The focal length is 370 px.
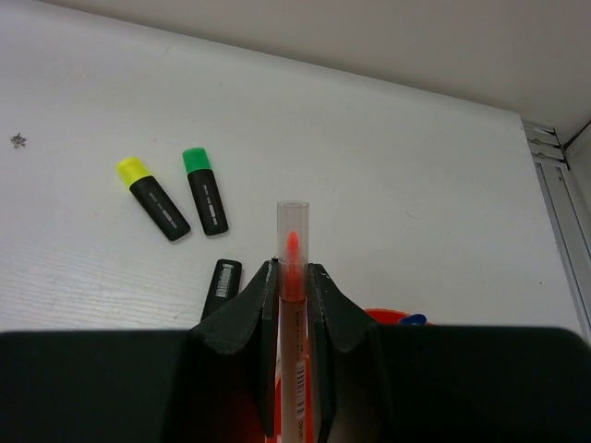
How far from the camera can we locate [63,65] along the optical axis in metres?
0.46

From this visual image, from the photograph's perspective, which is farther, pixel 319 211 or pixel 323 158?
pixel 323 158

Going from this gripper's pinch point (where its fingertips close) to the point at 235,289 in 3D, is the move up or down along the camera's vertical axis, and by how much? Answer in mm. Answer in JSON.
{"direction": "down", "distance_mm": 40}

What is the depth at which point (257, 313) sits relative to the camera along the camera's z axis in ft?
0.30

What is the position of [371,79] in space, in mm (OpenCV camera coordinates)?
(117, -207, 536)

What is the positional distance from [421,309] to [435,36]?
14.56 inches

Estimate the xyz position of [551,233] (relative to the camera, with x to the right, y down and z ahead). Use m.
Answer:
(0.305, 0.015, 0.423)

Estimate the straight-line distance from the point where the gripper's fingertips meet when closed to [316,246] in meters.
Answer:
0.22

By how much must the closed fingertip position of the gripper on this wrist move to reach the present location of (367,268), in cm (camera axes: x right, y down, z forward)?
(7.5, 2.7, 21.3)

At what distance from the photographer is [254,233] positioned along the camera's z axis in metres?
0.36

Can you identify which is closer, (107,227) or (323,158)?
(107,227)

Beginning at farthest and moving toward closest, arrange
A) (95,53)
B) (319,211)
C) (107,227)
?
(95,53) > (319,211) > (107,227)

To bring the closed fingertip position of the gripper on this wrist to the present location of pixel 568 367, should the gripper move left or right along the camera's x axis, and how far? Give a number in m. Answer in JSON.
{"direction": "right", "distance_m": 0.024}

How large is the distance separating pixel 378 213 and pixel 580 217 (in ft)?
0.95

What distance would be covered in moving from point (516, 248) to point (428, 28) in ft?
1.00

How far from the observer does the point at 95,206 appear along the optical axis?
357mm

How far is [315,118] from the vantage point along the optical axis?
0.47 m

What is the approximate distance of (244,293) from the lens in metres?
0.11

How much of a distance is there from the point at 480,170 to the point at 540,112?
19.2 centimetres

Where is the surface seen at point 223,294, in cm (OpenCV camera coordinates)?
(-5.9, 6.4, 31.2)

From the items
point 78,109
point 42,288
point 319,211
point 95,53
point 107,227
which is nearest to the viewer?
point 42,288

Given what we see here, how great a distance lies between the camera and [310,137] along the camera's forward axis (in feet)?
1.48

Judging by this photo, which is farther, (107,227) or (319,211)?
(319,211)

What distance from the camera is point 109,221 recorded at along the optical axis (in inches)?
13.77

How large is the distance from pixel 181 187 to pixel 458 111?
0.41 meters

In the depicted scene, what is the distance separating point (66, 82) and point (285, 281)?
458 millimetres

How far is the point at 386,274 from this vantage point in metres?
0.36
